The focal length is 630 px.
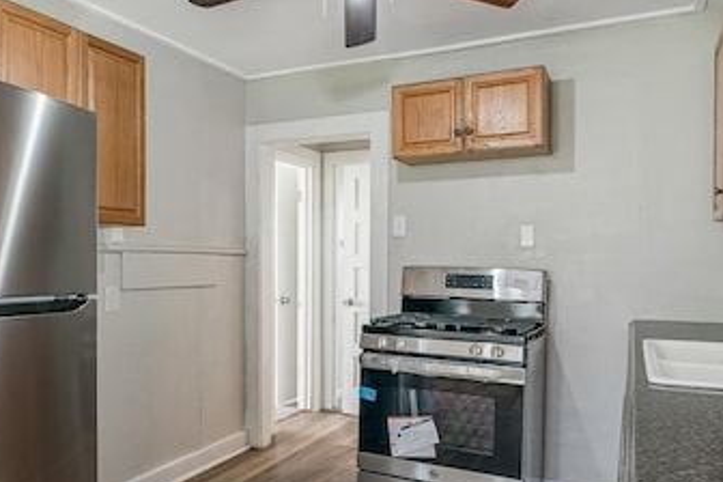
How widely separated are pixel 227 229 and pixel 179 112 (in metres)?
0.76

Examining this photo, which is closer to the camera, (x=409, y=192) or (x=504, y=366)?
(x=504, y=366)

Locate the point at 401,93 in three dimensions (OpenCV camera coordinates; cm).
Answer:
(19, -76, 329)

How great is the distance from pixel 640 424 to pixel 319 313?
13.1 ft

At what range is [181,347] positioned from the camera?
3374 mm

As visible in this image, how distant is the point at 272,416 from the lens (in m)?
4.08

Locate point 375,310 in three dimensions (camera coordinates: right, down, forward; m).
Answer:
(0.07, 0.41, 3.65)

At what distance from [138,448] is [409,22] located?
2487mm

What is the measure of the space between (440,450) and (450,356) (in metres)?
0.43

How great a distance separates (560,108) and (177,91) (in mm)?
2001

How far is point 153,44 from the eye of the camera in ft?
10.5

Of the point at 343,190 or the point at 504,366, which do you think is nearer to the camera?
the point at 504,366

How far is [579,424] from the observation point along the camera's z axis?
3.16 meters

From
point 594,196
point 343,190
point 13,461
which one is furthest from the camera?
point 343,190

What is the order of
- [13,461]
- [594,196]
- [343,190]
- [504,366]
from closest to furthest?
1. [13,461]
2. [504,366]
3. [594,196]
4. [343,190]

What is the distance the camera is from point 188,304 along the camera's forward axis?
3.43m

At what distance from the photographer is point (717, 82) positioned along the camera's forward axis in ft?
9.03

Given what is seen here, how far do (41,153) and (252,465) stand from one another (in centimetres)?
259

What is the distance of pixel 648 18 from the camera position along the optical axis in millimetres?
3080

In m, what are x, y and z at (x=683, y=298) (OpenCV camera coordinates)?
(1.46, 0.26, 3.01)

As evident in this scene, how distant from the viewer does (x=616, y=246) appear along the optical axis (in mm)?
3137

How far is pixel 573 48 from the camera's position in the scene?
3.22 meters

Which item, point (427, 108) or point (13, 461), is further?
point (427, 108)
